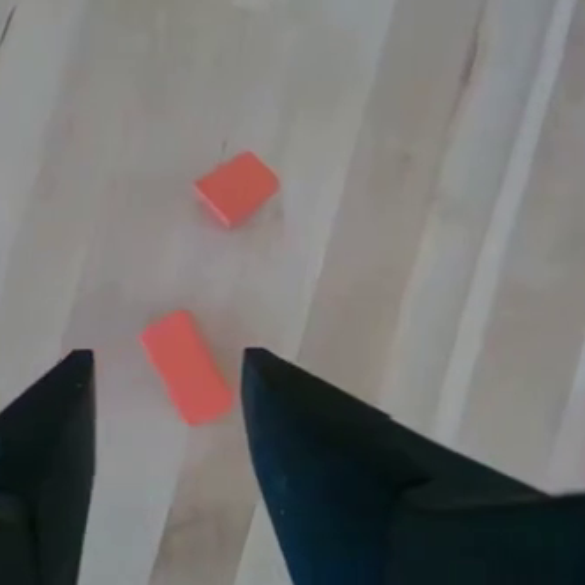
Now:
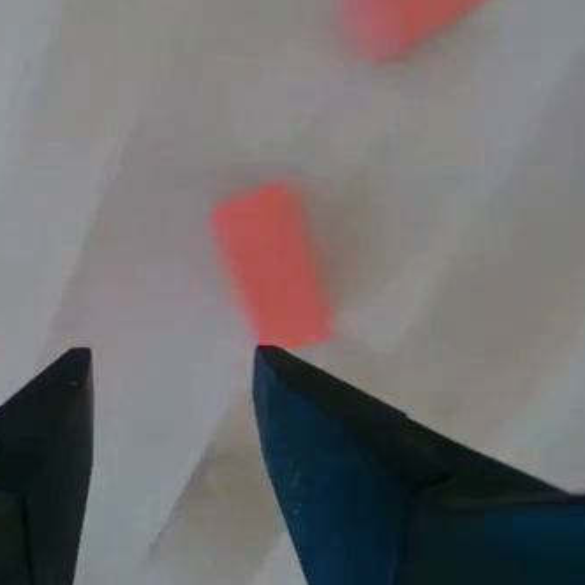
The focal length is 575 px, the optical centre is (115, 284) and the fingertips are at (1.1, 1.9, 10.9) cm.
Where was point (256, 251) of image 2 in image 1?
[174, 358]
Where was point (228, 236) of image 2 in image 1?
[154, 351]
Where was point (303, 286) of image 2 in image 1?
[209, 377]
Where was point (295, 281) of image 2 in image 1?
[203, 375]
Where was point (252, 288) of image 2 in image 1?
[176, 384]
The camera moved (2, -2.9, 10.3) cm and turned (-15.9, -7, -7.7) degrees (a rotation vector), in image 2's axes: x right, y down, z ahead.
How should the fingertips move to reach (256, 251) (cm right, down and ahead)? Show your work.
Match in image 1: (174, 358)
Lens distortion: small
Corrected for the turn = (174, 358) rotated by (15.9, 7, 7.7) degrees = (247, 210)
Disparity in y = 210 − 251 = -41 px
Pixels from centre = 210 − 284 = -74 px
Depth = (focal length × move down − pixels from centre × move ahead) ÷ disparity = (575 × (-2.9) − (-74) × 10.3) ÷ (-41) = (-1667.5 − (-762.2)) ÷ (-41) = -905.3 ÷ (-41) = 22.1 cm
Right of the camera = (x − centre x) × depth ÷ focal length = (256 − 115) × 22.1 ÷ 575 = 5.4 cm
Down from the camera = (y − centre y) × depth ÷ focal length = (251 − 284) × 22.1 ÷ 575 = -1.3 cm
From the fingertips = (right, down, depth) − fingertips = (5.4, -1.3, 22.1) − (1.1, 1.9, 10.9) = (4.3, -3.2, 11.2) cm
Between the fingers? no
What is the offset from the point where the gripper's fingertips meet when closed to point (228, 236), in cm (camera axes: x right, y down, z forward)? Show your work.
Match in image 1: (154, 351)
Lens distortion: small
Corrected for the turn = (154, 351) rotated by (15.9, 7, 7.7) degrees = (227, 200)
Disparity in y = 200 − 236 = -36 px
Pixels from centre = 200 − 284 = -84 px
Depth = (focal length × move down − pixels from centre × move ahead) ÷ disparity = (575 × (-2.9) − (-84) × 10.3) ÷ (-36) = (-1667.5 − (-865.2)) ÷ (-36) = -802.3 ÷ (-36) = 22.3 cm
Right of the camera = (x − centre x) × depth ÷ focal length = (228 − 115) × 22.3 ÷ 575 = 4.4 cm
Down from the camera = (y − centre y) × depth ÷ focal length = (236 − 284) × 22.3 ÷ 575 = -1.9 cm
From the fingertips = (right, down, depth) − fingertips = (4.4, -1.9, 22.3) − (1.1, 1.9, 10.9) = (3.3, -3.8, 11.4) cm
Between the fingers? no
